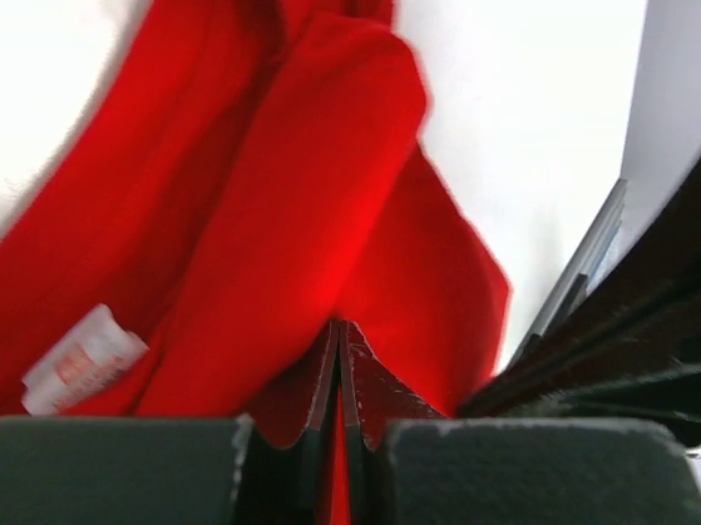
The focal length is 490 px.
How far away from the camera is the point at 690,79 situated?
0.60 meters

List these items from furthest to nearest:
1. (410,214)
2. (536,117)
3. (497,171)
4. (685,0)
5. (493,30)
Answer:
(685,0) > (536,117) > (497,171) > (493,30) > (410,214)

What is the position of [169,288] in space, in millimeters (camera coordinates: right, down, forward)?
(-48, 7, 129)

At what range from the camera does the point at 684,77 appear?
0.60m

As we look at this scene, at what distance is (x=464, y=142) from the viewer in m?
0.27

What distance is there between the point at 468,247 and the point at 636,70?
58.2cm

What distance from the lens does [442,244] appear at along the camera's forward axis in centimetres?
18.4

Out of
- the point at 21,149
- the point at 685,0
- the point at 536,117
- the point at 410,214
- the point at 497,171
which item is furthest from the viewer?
the point at 685,0

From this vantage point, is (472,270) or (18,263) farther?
(472,270)

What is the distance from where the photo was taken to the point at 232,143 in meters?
0.14

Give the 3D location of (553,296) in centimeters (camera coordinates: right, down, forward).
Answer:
(22.2, 3.8, 54.0)

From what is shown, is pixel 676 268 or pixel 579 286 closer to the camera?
pixel 676 268

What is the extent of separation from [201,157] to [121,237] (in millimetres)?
30

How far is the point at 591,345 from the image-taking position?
151mm

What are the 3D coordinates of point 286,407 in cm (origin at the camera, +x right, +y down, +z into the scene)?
(-1.1, 2.5, 8.1)

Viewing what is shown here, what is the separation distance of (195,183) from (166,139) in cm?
1.4

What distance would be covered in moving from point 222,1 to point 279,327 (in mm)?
84

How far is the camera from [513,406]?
0.555ft

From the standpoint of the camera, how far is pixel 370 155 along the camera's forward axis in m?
0.13

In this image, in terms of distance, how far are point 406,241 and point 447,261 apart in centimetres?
1.8

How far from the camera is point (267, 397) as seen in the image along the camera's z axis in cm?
8.8

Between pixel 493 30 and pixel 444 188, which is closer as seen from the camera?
pixel 444 188
